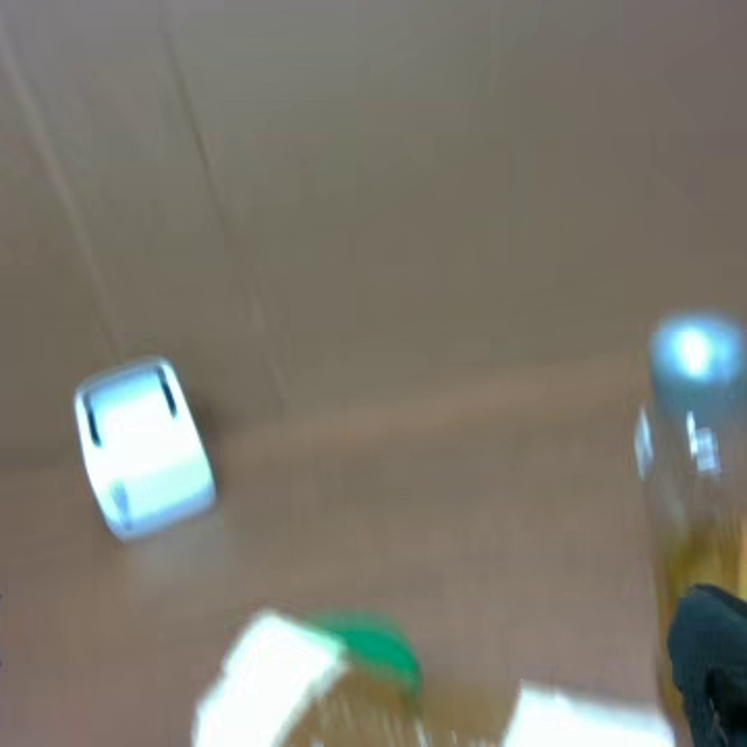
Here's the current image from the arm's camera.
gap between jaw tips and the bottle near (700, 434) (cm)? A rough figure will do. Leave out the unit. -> 18
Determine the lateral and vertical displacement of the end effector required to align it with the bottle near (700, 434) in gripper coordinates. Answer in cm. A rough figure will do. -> right: 12, down: 4
